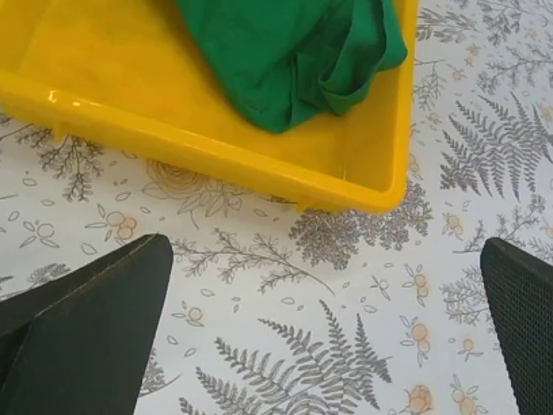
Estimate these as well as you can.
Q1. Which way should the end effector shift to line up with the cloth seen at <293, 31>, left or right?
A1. Left

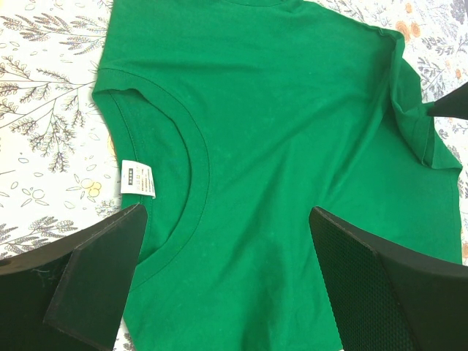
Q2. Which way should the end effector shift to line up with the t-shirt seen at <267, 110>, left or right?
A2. Right

